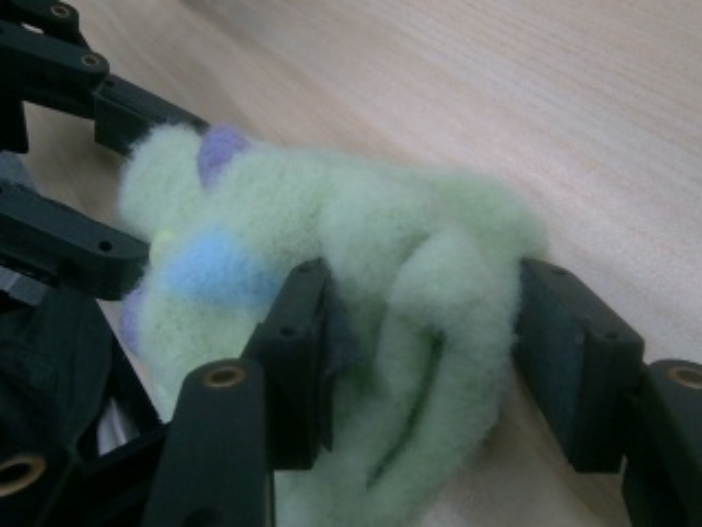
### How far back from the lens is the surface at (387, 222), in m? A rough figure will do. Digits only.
0.08

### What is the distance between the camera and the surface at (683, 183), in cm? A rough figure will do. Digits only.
10

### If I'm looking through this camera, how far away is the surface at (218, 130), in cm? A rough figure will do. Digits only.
12

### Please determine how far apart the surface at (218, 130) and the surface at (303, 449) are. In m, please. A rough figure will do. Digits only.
0.09

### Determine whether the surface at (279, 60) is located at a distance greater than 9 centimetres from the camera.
yes

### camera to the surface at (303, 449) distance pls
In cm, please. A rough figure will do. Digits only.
7

